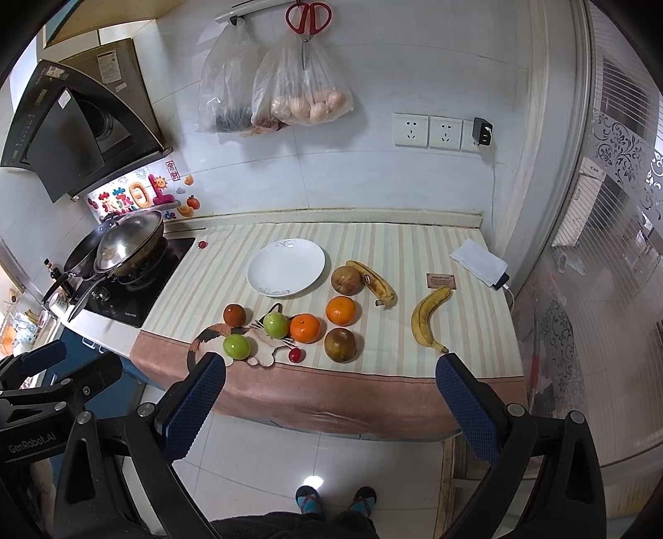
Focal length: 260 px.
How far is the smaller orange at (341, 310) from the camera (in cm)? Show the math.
Actual size ≈ 6.2 cm
Opposite edges: (326, 306), (355, 315)
Size in pixels = sqrt((355 - 326)^2 + (315 - 306)^2) = 30 px
Depth = focal length * actual size / size in pixels = 260 * 6.2 / 30 = 53.7 cm
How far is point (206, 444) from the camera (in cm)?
104.1
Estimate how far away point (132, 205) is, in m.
0.857
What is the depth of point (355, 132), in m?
0.575
